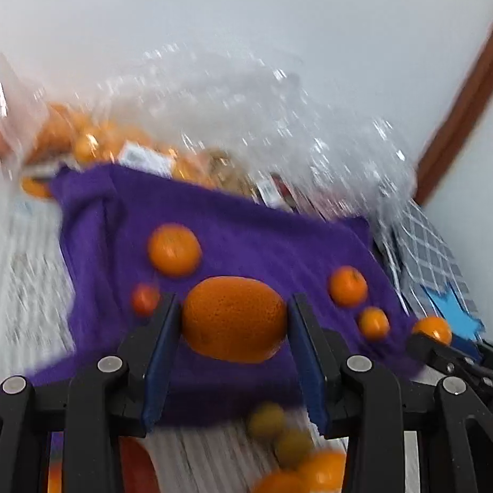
- Which direction, left or right, would a camera pan that heads away from the small red fruit at (145, 298)? Format: JSON
- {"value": "right"}
- If the robot shifts sideways to the camera's left, does it go away from or toward the small red fruit at (145, 298)? Format: JSON
- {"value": "toward"}
